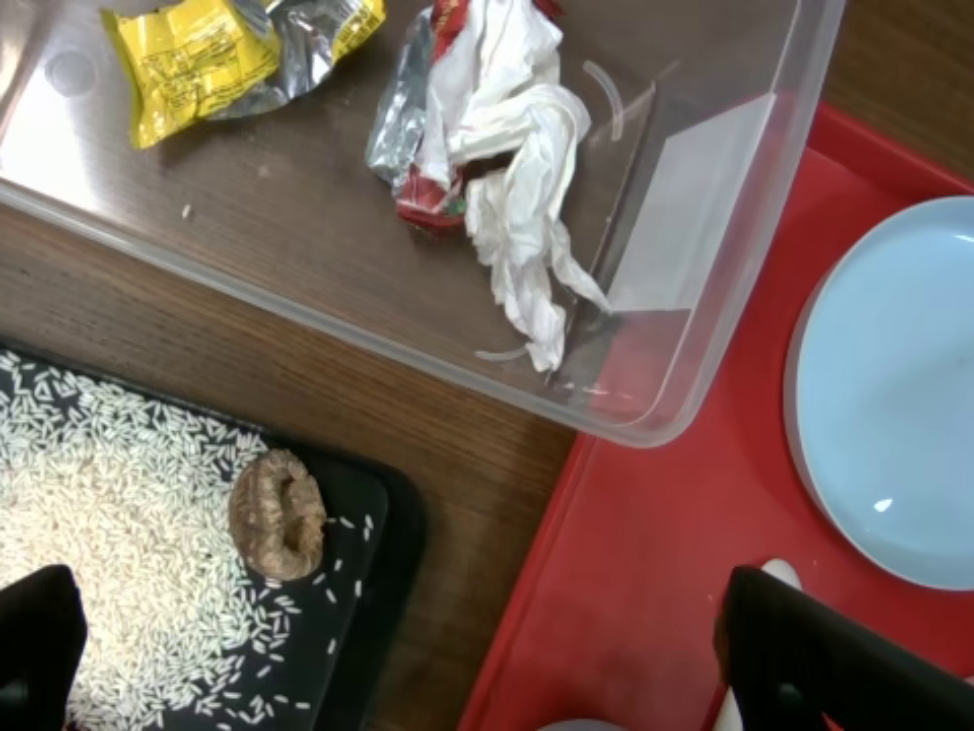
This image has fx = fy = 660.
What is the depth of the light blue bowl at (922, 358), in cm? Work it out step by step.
True size ≈ 18.1 cm
Edge pixels: (920, 206), (920, 583)
Apparent size = 583 - 206 = 377 px
Distance = focal length · true size / apparent size = 660 · 18.1 / 377 = 31.7 cm
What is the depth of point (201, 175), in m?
0.277
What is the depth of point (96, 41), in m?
0.270
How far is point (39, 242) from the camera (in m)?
0.267
